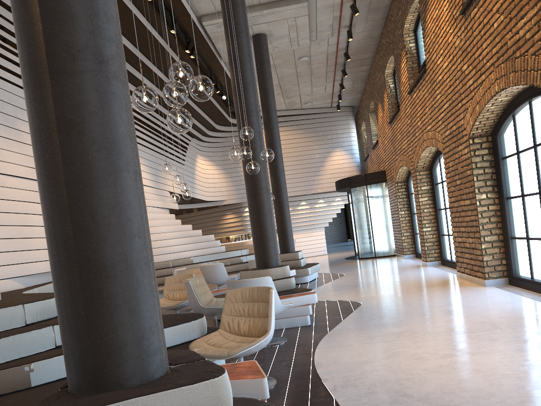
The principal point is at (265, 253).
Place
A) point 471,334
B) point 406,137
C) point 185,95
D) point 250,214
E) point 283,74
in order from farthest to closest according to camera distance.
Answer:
point 283,74
point 406,137
point 250,214
point 471,334
point 185,95

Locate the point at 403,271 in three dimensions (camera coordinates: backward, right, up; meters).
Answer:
(-10.27, 3.05, -0.41)

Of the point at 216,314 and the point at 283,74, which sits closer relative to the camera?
the point at 216,314

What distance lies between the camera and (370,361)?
13.0ft

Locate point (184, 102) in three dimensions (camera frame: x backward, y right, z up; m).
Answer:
(-3.05, -0.53, 0.99)

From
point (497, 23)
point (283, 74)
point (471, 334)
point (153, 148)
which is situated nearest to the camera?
point (471, 334)

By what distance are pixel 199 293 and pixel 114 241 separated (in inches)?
184

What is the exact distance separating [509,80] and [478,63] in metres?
1.01

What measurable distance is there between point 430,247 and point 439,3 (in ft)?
16.8

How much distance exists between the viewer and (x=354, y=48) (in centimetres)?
1328

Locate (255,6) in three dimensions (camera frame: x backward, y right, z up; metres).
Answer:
(-10.04, -0.21, 5.32)

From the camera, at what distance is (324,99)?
18.1m

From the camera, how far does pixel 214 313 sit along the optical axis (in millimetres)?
5894

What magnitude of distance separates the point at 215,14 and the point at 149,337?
10094 millimetres

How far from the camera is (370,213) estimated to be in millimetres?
15157

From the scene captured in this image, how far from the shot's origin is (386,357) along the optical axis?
13.2ft

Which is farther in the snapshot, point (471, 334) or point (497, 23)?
point (497, 23)

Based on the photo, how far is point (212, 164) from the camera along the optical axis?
18.8 m

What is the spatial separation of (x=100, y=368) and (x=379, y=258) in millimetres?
14052

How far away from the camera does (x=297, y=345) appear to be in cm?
489

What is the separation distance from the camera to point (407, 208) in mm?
13416

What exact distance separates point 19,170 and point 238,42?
3.71 metres

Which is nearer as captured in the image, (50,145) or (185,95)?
(50,145)
